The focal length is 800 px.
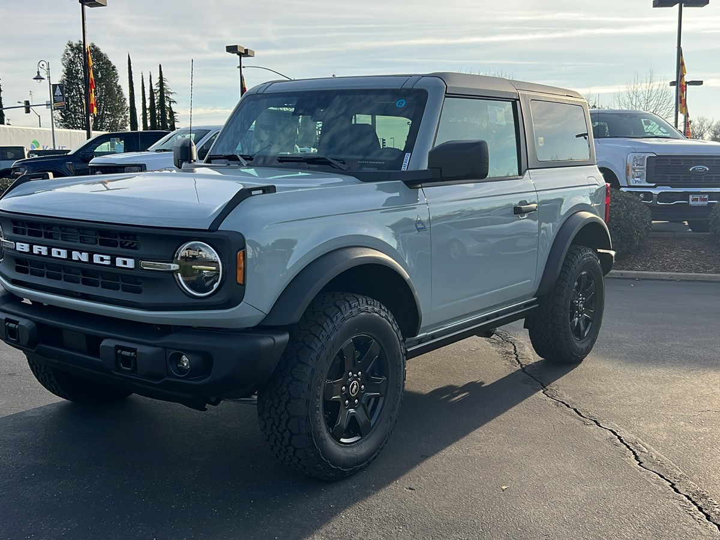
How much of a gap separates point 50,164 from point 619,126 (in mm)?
11508

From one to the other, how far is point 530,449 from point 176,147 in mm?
3222

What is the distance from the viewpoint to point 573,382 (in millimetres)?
5622

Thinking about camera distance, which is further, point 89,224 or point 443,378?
point 443,378

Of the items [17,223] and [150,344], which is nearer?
[150,344]

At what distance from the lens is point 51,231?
374 centimetres

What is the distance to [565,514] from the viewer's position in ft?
11.5

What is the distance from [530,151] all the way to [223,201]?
8.85 feet

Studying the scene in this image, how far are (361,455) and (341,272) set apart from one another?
0.94 meters

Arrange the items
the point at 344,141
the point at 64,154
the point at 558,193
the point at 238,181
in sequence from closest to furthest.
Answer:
1. the point at 238,181
2. the point at 344,141
3. the point at 558,193
4. the point at 64,154

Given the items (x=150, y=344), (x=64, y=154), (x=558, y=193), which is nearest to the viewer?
(x=150, y=344)

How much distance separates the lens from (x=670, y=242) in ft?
39.5

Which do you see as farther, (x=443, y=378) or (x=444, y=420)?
(x=443, y=378)

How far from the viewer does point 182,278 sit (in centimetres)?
332

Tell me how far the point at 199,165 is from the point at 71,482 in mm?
2090

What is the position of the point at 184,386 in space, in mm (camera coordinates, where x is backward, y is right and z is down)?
(-3310, -730, 485)

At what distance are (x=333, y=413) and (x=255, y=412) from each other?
1202 millimetres

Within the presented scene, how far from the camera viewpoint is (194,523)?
11.1 ft

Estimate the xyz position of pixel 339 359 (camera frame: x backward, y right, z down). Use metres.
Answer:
(-3.85, -0.10, 0.43)

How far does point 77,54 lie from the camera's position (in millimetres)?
70806

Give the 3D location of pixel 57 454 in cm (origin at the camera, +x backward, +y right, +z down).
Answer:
(-416, -158, 97)

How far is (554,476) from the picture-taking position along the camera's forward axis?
3948mm

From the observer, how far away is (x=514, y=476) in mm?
3950
